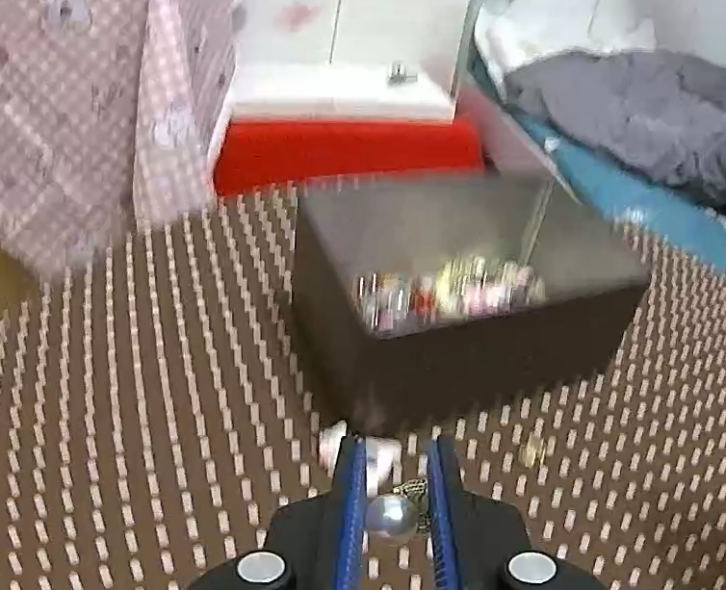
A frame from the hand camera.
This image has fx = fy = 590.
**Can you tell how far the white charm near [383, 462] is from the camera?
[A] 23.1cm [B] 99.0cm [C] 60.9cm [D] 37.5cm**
A

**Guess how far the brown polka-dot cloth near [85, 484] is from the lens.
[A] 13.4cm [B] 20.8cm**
B

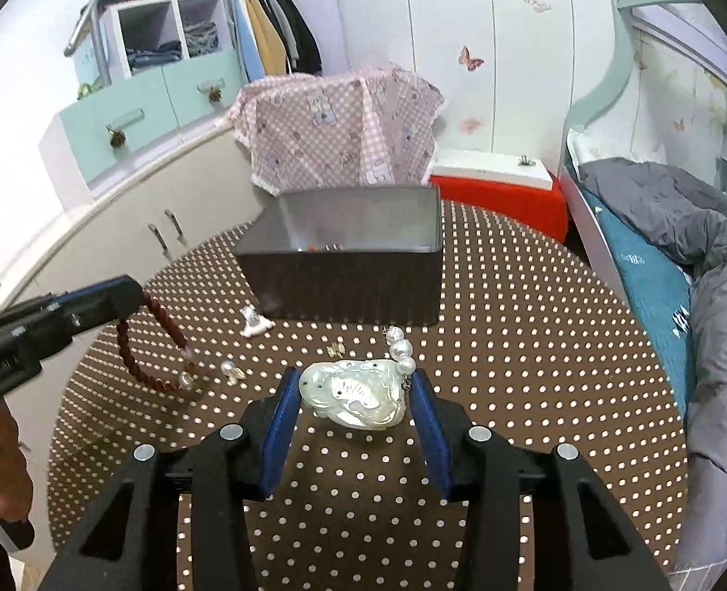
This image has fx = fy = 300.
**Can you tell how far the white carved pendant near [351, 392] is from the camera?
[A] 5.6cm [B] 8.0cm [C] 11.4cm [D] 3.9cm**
C

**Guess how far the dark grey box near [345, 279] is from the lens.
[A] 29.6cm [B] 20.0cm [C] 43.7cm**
B

